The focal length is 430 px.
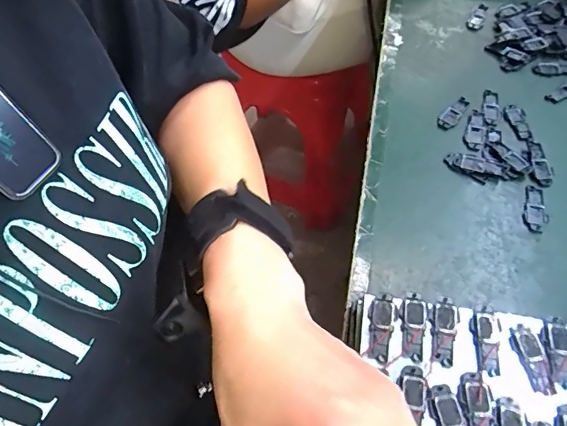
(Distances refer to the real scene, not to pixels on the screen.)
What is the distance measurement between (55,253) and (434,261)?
0.244m

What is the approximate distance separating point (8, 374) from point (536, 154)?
375 millimetres

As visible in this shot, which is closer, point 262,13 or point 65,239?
point 65,239

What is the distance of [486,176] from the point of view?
1.134 ft

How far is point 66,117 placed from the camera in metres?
0.181

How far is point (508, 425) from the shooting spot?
225 millimetres

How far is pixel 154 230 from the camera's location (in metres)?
0.224

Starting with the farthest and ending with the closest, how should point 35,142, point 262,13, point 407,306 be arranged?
1. point 262,13
2. point 407,306
3. point 35,142

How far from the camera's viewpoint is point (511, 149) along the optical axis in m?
0.355

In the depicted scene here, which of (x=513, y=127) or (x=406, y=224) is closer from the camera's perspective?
(x=406, y=224)

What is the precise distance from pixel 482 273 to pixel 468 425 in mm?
116

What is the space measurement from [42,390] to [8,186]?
0.087 metres

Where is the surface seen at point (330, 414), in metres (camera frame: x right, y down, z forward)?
(0.017, 0.075, 0.160)

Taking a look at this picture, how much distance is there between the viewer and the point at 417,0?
0.456m

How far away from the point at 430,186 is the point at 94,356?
0.267 metres

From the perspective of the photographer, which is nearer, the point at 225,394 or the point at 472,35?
the point at 225,394

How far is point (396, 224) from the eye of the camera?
13.06 inches

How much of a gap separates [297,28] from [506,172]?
1.468 ft

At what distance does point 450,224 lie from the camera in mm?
329

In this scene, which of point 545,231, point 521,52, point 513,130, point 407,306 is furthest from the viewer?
point 521,52

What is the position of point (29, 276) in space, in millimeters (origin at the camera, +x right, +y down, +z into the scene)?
(-103, 26, 176)

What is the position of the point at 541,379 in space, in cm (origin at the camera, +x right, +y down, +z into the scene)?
(14.3, 9.2, 23.9)

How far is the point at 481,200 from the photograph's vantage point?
1.107 ft
